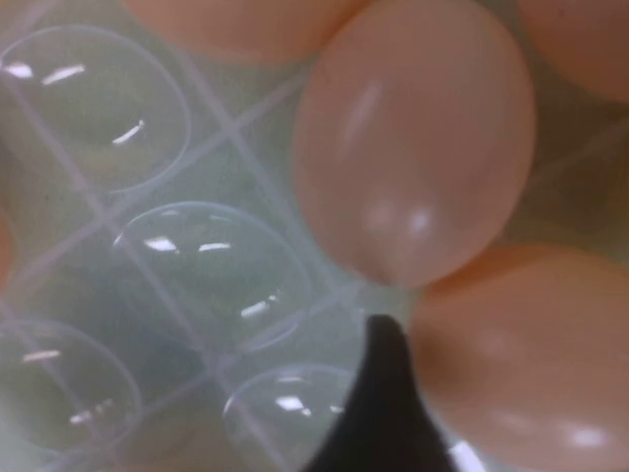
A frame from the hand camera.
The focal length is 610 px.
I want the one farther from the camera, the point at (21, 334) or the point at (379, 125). the point at (21, 334)
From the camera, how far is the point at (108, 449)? 0.183m
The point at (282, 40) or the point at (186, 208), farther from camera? the point at (186, 208)
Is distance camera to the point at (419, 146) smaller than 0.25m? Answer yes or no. yes
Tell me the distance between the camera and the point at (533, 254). 0.123m
